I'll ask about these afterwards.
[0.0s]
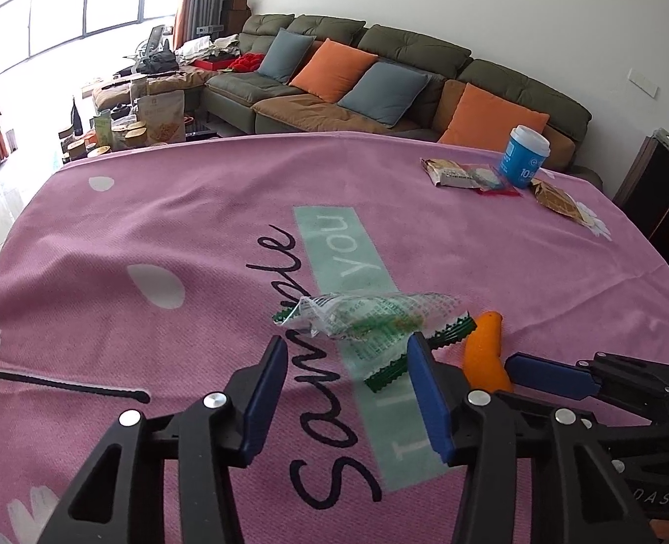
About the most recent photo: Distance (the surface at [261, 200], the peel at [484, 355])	186 mm
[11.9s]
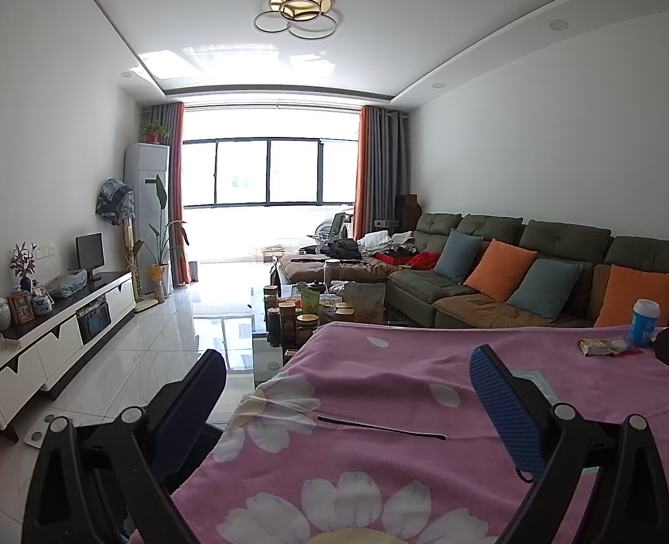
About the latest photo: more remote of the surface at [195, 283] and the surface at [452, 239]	the surface at [195, 283]
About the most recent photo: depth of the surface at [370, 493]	175 mm
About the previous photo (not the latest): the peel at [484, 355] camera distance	140 mm
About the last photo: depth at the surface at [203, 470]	181 mm
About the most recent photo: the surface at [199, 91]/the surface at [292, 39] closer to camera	the surface at [292, 39]
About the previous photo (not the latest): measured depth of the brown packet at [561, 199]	321 mm
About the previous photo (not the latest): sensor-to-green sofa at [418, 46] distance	1275 mm
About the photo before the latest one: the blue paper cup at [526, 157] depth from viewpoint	309 mm
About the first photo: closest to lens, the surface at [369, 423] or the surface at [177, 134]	the surface at [369, 423]
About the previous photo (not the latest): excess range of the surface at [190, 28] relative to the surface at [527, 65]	1106 mm
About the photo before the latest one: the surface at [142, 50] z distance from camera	2176 mm
